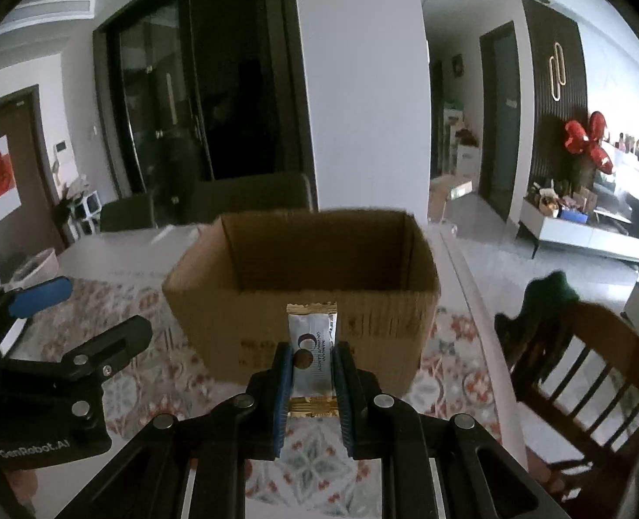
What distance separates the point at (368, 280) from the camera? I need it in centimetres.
35
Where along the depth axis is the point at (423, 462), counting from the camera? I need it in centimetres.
5
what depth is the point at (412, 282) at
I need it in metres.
0.27
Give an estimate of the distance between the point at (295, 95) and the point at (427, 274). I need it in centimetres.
127
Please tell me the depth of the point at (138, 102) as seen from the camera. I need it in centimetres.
134
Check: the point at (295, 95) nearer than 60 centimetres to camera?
no
